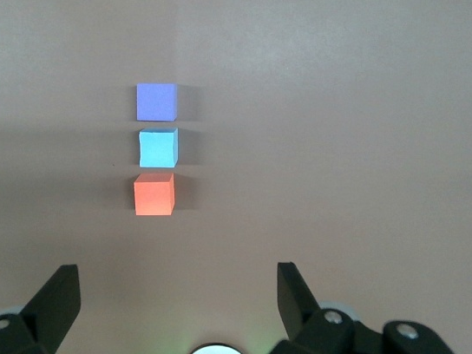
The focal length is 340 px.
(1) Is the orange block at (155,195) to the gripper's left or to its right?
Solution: Pretty sure it's left.
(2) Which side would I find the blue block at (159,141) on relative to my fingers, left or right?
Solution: For the blue block at (159,141), it's left.
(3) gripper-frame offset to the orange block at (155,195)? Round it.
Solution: You'd move 6 centimetres left, 7 centimetres down and 41 centimetres forward.
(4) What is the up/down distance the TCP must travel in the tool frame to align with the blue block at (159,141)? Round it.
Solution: 2 centimetres up relative to the gripper axis.
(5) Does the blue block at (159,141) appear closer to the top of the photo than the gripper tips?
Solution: Yes.
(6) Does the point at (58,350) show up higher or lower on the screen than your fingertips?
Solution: In the image, the point at (58,350) appears lower than the fingertips.
